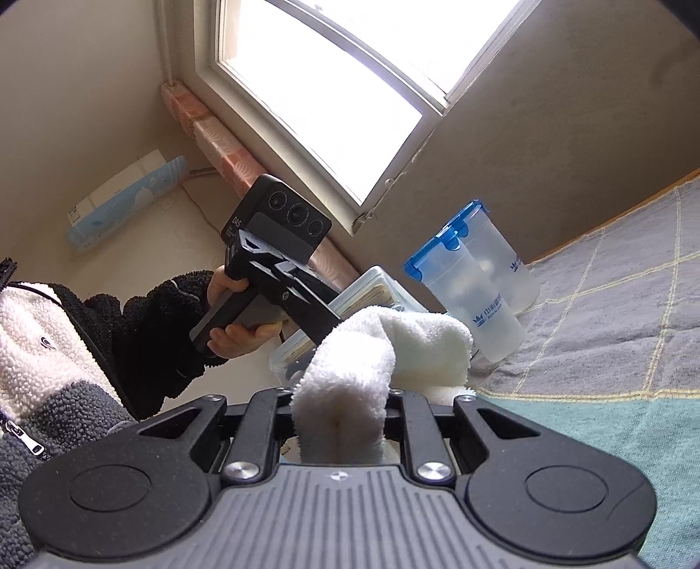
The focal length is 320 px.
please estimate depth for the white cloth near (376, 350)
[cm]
~10.1 cm

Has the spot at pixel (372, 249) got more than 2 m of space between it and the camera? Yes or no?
no

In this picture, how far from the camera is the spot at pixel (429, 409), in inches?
~3.4 in

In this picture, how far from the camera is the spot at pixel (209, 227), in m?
~1.975 m

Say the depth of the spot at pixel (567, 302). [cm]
~32.6 cm

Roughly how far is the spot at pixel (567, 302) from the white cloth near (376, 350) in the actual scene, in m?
~0.348 m

